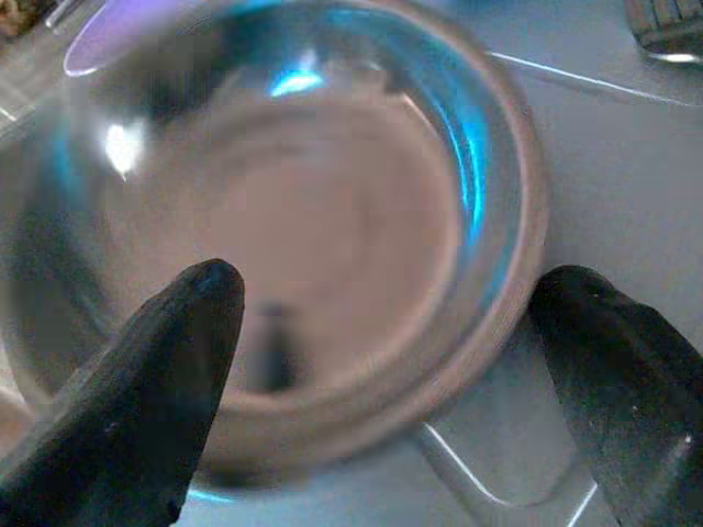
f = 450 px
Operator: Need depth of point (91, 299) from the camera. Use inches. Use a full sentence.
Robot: Point (91, 299) sits 5.6 in from the camera.
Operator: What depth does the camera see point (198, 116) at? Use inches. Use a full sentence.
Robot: The camera depth at point (198, 116) is 6.6 in.
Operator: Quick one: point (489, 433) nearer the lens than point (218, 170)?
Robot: yes
